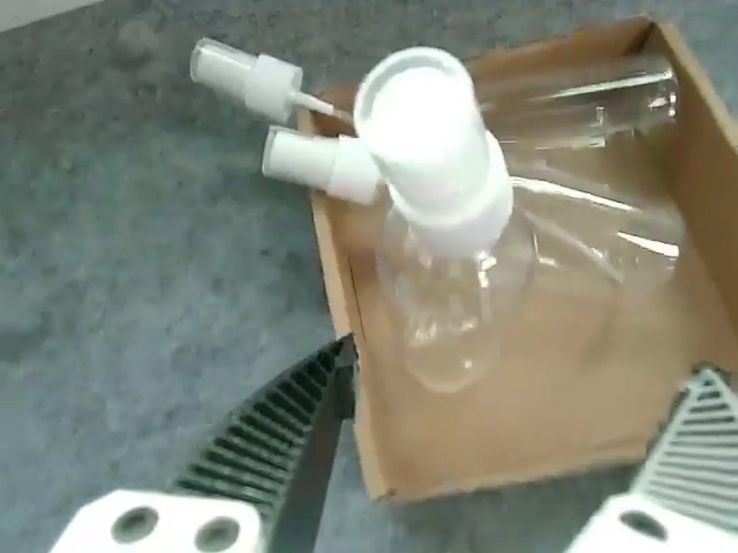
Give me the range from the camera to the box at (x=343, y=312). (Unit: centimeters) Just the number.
17.6
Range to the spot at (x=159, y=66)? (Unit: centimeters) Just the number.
28.9
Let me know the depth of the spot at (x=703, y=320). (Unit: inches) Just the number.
7.9
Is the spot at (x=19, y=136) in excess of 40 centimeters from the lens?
No
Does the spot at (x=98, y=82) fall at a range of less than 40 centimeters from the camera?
Yes
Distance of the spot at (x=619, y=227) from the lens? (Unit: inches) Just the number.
8.7
